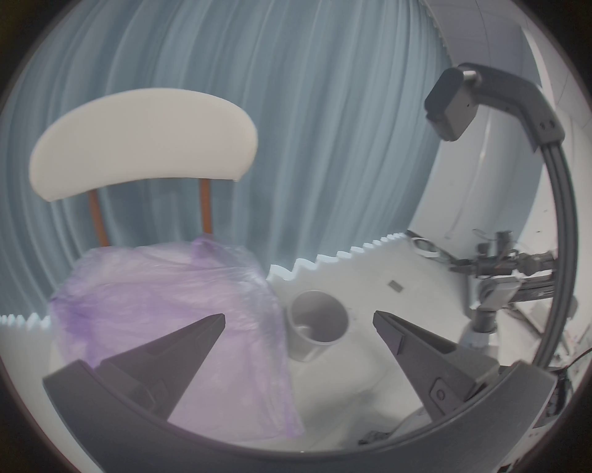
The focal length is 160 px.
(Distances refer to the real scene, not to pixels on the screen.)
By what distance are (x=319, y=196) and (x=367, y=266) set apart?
82.1cm

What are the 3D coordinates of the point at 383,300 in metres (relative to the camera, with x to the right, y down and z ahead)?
(0.625, 0.453, 1.007)

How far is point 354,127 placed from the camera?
70.3 centimetres

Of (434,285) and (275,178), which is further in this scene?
(434,285)

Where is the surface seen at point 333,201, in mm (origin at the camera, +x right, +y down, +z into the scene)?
(221, -209, 904)

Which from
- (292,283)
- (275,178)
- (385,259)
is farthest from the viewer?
(385,259)

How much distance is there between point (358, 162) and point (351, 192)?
18.7 cm

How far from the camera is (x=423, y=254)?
1.616 m

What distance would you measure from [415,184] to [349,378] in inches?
72.96

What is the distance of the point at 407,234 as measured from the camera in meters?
2.093

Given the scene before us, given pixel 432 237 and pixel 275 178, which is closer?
pixel 275 178

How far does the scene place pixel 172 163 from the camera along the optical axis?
264mm

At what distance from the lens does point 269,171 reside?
0.657 meters

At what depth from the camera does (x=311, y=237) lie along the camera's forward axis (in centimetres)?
108.2

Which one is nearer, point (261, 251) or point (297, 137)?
point (297, 137)

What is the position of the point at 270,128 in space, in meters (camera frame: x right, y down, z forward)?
(-0.099, -0.421, 0.543)

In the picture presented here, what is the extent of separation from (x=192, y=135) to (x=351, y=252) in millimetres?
1487

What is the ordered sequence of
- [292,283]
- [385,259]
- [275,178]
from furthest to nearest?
[385,259], [292,283], [275,178]

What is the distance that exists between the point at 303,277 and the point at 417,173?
1.552 meters

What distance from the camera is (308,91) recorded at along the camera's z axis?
1.680 ft

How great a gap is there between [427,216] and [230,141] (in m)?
2.488

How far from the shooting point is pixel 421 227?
191.0cm

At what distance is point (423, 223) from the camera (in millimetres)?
1877
